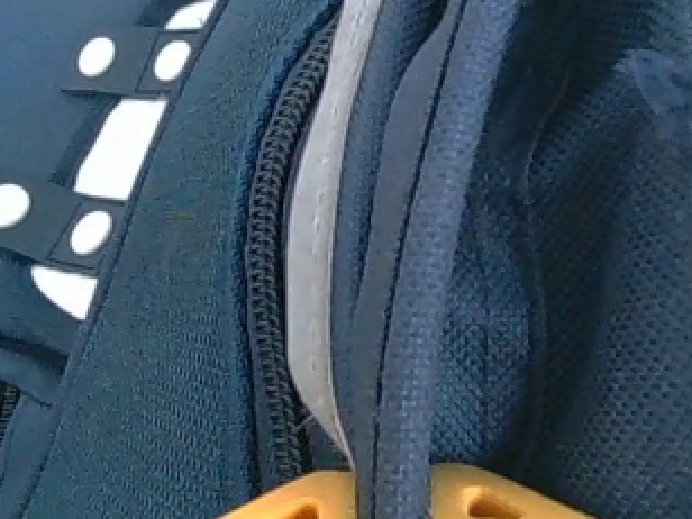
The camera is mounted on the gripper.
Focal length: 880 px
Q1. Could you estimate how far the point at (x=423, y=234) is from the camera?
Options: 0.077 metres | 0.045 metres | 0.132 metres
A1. 0.077 metres

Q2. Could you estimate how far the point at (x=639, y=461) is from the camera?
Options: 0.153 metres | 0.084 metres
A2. 0.084 metres

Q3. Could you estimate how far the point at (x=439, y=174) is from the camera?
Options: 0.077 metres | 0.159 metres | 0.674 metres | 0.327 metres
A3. 0.077 metres

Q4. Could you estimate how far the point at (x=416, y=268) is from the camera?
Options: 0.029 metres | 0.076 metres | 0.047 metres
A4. 0.076 metres

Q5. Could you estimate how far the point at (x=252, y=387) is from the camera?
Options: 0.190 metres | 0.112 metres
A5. 0.112 metres

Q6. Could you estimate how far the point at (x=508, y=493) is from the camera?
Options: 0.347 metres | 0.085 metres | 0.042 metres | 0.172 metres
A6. 0.085 metres

